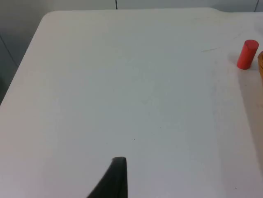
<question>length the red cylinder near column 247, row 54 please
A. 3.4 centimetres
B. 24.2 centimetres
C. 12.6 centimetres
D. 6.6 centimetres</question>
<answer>D</answer>
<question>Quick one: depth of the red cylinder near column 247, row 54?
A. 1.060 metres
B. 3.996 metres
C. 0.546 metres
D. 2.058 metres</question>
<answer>C</answer>
